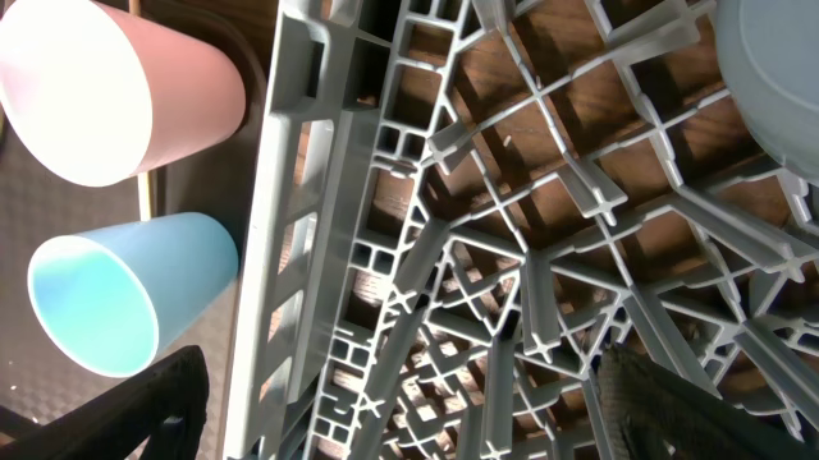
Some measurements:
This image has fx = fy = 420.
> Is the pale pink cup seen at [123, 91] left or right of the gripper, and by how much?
114mm left
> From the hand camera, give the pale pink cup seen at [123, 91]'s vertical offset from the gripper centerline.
53mm up
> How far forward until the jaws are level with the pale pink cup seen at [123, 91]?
101mm
